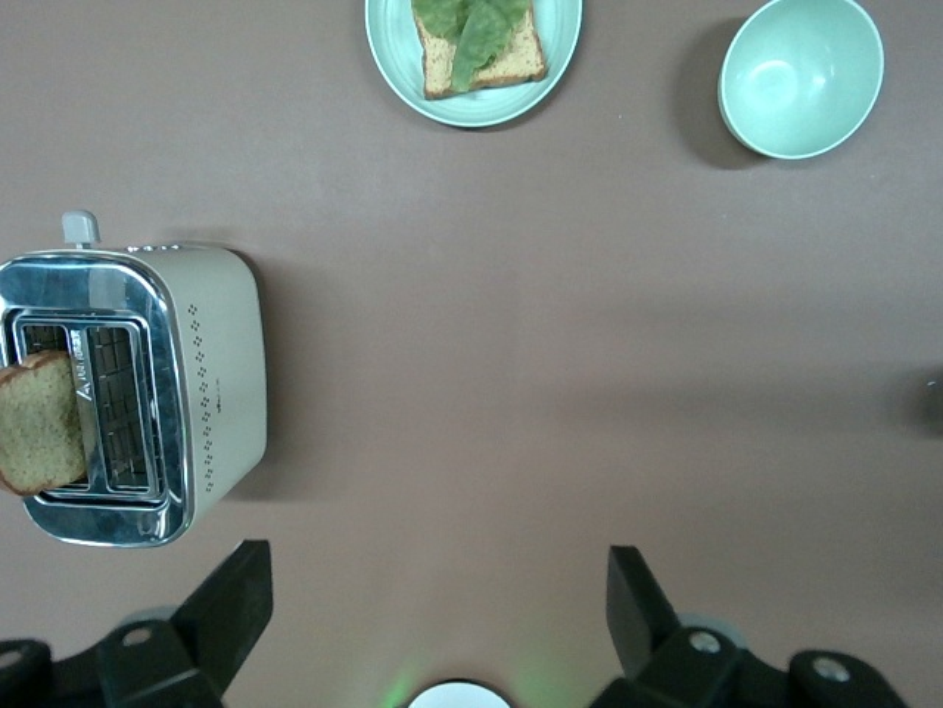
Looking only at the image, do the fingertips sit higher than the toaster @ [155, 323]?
No.

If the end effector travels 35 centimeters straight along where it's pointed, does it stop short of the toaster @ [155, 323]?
No.

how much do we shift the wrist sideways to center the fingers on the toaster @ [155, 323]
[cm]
24 to the left

